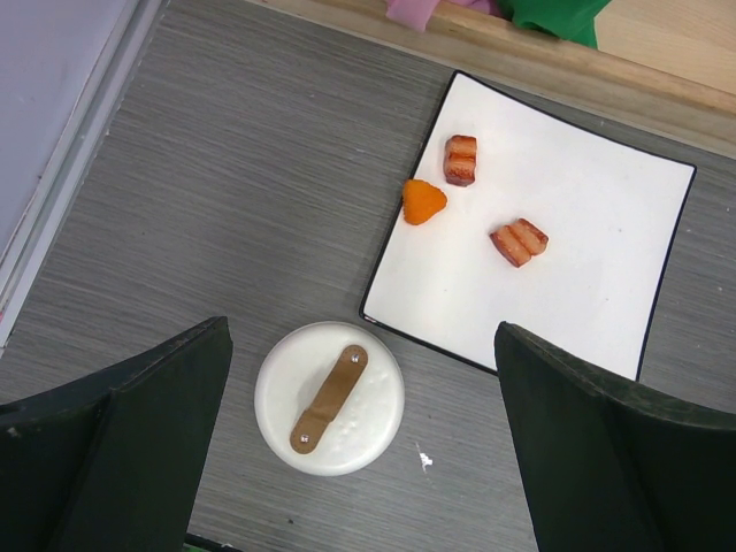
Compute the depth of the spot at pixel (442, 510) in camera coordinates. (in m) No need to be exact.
0.33 metres from the camera.
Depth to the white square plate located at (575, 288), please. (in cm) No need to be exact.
About 35 centimetres.
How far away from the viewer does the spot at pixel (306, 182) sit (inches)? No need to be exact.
Its depth is about 14 inches.
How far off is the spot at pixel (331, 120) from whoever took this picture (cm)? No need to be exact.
Estimated at 37 centimetres.
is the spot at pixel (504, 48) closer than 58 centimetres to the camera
Yes
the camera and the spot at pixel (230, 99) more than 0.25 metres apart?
Yes
